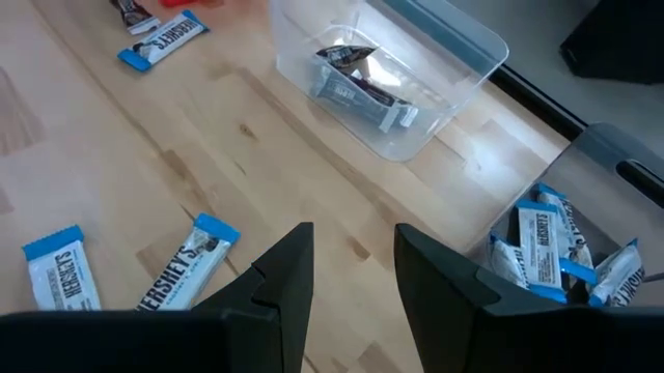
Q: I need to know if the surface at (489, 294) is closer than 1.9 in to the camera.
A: no
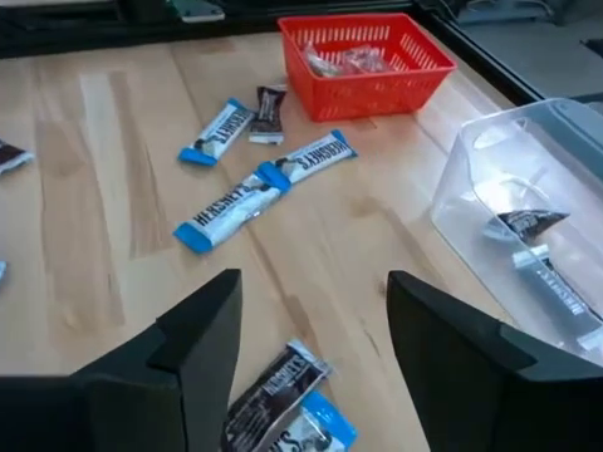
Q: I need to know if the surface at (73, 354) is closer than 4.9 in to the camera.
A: no
